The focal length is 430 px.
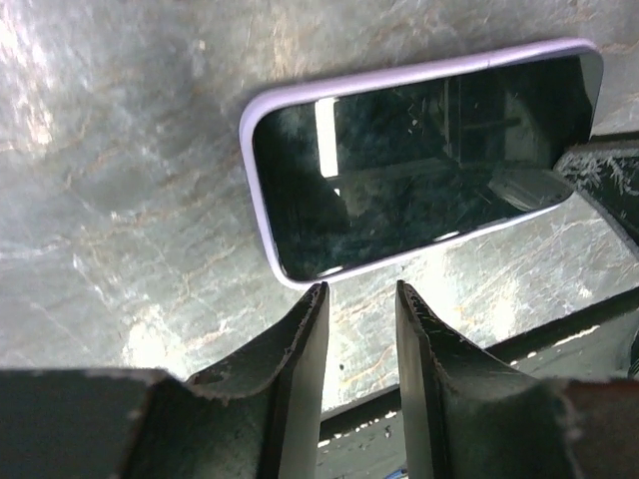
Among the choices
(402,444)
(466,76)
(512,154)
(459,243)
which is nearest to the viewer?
(466,76)

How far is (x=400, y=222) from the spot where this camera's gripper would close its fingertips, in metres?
0.04

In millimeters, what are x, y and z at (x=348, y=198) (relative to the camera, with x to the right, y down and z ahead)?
(11, -15, 159)

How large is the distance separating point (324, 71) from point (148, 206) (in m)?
0.07

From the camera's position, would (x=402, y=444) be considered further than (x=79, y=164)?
Yes

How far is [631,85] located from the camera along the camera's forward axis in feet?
0.64

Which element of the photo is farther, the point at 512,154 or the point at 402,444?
the point at 402,444

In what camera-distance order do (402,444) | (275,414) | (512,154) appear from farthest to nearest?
(402,444), (512,154), (275,414)

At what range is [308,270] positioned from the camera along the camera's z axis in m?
0.17

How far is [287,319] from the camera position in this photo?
0.356ft

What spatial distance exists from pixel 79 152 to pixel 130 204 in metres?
0.02

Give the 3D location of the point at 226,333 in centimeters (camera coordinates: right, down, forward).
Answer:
(-3.8, 3.9, 18.4)

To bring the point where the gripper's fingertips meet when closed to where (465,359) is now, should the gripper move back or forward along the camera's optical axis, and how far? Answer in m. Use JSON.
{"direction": "back", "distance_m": 0.069}

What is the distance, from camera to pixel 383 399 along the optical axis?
24.6cm

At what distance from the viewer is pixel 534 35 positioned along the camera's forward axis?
0.17 metres

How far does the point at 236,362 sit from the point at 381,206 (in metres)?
0.10

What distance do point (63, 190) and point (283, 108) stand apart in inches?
2.78

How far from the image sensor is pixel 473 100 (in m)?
0.15

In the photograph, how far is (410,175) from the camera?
16.2cm

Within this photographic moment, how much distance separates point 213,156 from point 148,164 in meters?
0.02

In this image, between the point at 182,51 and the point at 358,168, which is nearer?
the point at 182,51

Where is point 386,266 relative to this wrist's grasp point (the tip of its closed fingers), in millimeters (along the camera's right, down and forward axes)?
(16, -6, 48)

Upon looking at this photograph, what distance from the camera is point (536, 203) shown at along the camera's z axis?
191 millimetres

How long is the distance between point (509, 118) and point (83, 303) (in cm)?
17.2

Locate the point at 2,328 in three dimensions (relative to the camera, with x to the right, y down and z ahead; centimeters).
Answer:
(-10.3, 2.9, 15.3)

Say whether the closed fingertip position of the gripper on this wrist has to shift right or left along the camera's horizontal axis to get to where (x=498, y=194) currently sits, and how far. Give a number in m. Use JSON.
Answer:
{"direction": "right", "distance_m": 0.063}

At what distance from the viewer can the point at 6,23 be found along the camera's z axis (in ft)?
0.38
